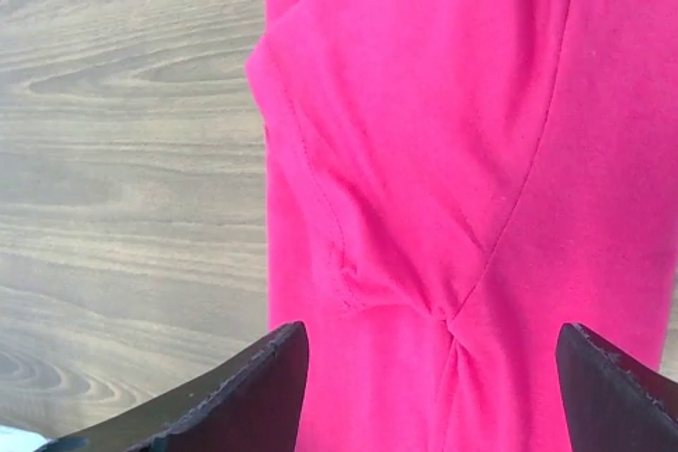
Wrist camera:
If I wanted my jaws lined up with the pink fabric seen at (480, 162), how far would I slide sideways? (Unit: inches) right: 1 inch
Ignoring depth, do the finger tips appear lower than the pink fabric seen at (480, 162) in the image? yes
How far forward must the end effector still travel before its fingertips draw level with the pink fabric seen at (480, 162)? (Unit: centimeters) ~12 centimeters
